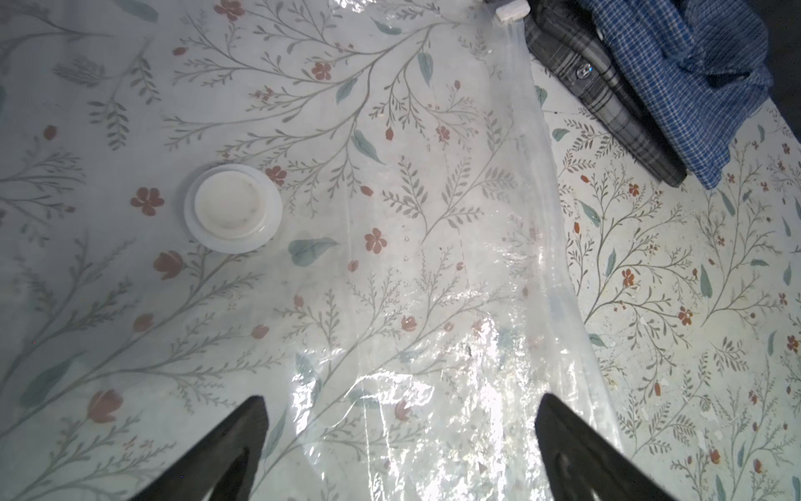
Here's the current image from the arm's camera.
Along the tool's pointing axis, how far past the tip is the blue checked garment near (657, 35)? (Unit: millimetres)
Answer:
230 millimetres in the pointing direction.
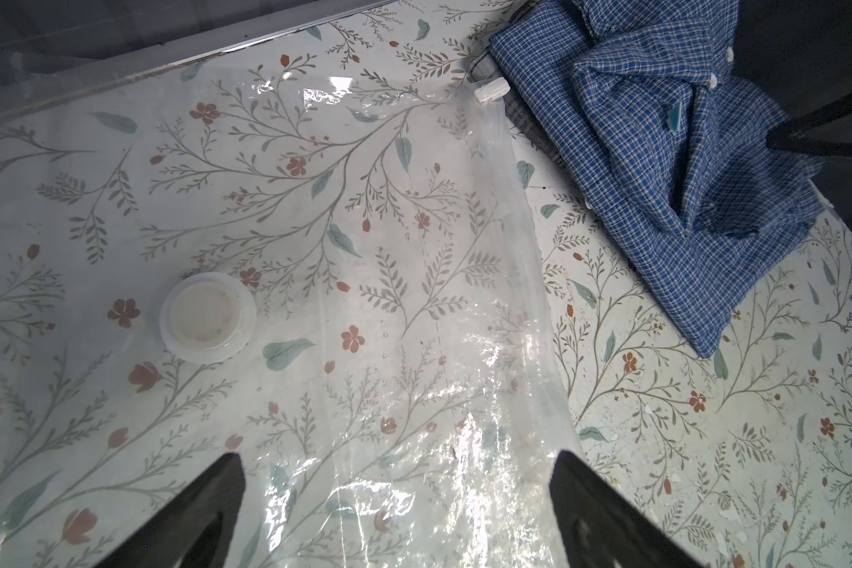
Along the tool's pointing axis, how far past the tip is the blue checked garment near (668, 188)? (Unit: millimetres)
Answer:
223 millimetres in the pointing direction.
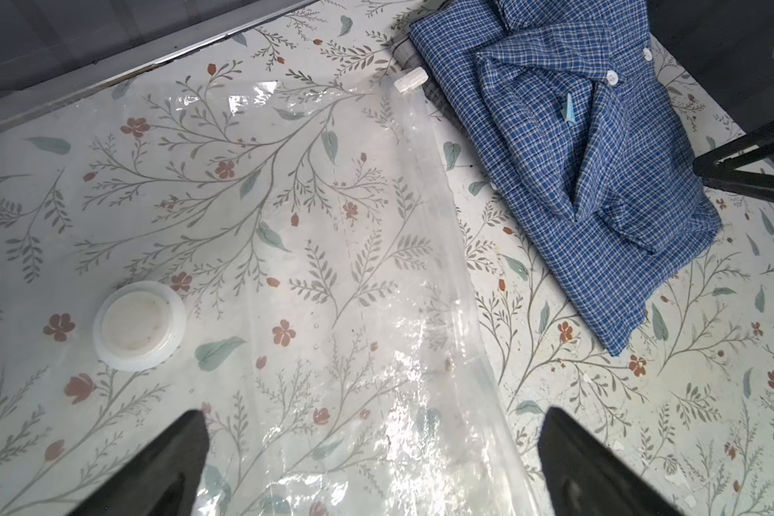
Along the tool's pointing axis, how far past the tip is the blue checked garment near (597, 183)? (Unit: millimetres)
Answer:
223 millimetres in the pointing direction.
